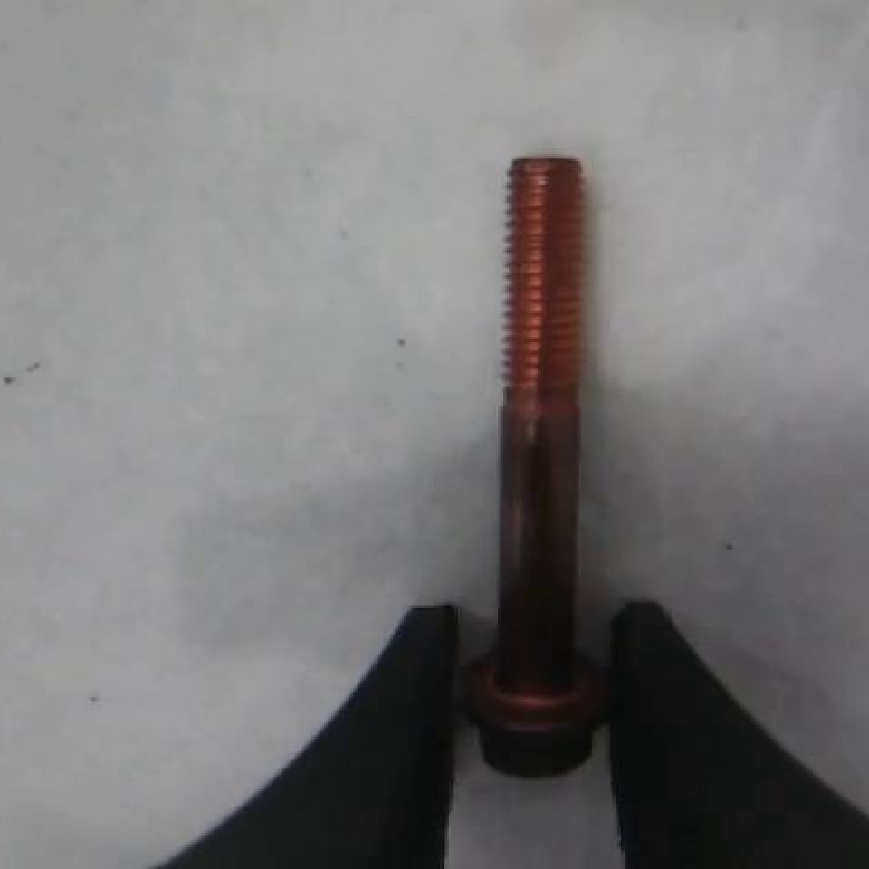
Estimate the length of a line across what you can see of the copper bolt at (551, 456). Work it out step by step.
Physical size ~ 7.1 cm
Edge pixels: (532, 777), (570, 159)
Size in the image = sqrt((570 - 532)**2 + (777 - 159)**2) = 619 px
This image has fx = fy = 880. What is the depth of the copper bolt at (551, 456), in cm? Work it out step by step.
Distance from the camera = focal length * physical size / size in the image = 880 * 7.1 / 619 = 10.1 cm
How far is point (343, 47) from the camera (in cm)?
10.2
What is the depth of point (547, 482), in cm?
10.2
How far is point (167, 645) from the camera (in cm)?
12.1
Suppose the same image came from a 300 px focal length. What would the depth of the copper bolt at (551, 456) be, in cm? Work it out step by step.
Distance from the camera = focal length * physical size / size in the image = 300 * 7.1 / 619 = 3.4 cm
